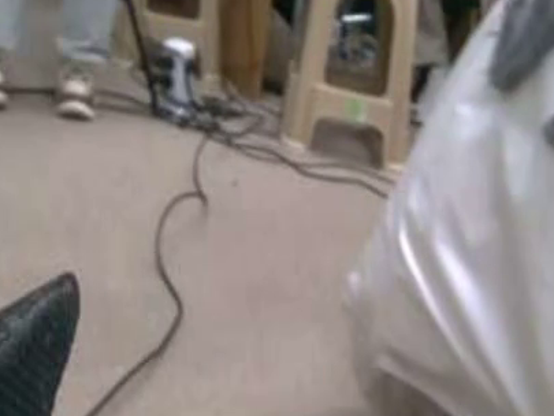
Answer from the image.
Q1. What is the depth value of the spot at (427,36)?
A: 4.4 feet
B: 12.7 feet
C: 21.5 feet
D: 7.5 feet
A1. D

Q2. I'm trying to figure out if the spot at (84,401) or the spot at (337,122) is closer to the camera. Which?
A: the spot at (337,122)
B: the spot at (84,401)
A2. B

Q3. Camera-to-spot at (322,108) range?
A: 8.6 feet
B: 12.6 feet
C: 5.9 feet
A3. C

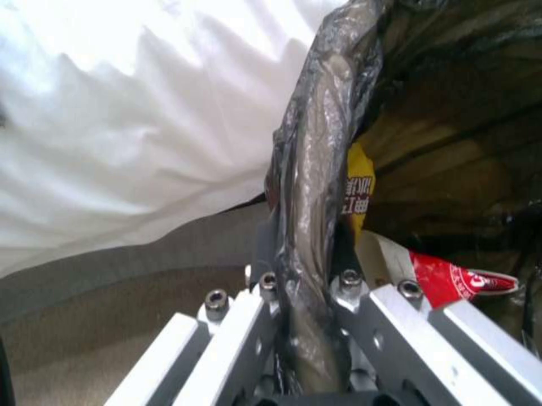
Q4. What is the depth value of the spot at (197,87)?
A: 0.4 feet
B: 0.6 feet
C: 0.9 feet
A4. C

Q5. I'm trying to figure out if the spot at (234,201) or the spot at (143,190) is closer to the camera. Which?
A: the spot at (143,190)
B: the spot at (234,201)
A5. A

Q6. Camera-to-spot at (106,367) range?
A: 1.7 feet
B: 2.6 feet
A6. A

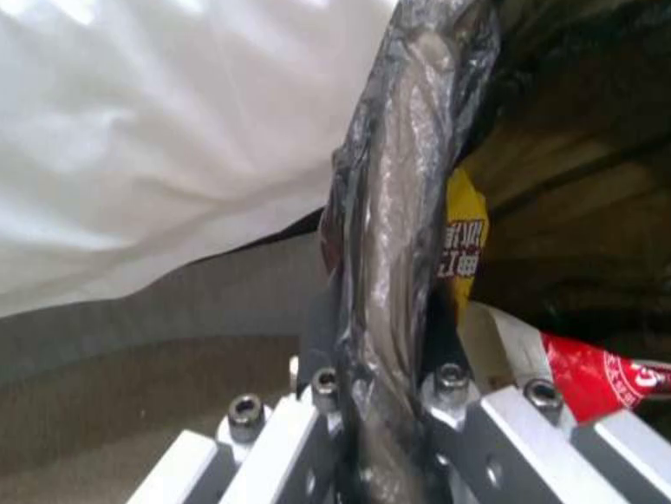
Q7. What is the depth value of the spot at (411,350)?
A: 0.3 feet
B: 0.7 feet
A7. A

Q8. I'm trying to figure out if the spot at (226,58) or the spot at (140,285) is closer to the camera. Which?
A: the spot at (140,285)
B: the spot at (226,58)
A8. B

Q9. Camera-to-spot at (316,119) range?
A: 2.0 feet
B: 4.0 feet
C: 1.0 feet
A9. C

